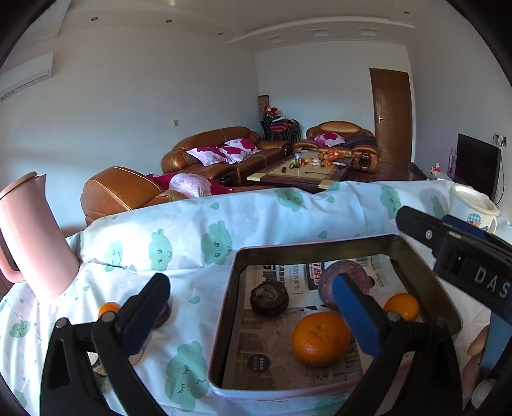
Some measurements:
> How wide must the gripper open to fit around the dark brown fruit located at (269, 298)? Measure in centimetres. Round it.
About 4 centimetres.
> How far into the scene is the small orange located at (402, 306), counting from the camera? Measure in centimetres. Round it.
About 12 centimetres.
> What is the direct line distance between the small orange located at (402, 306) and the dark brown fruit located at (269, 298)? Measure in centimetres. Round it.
About 13 centimetres.
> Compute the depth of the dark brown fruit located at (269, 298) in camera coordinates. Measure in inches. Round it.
About 7 inches.
